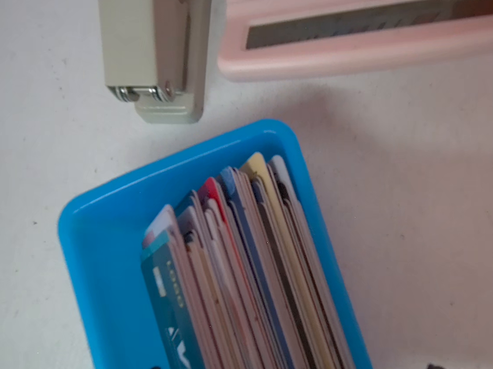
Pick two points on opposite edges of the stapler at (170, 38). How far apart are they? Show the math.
Physical size ≈ 4.7 cm
Endpoints: (101, 38), (208, 38)
Size in the image = 208 − 101 = 107 px
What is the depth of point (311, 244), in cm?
9.7
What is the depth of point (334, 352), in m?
0.096
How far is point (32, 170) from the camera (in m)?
0.159
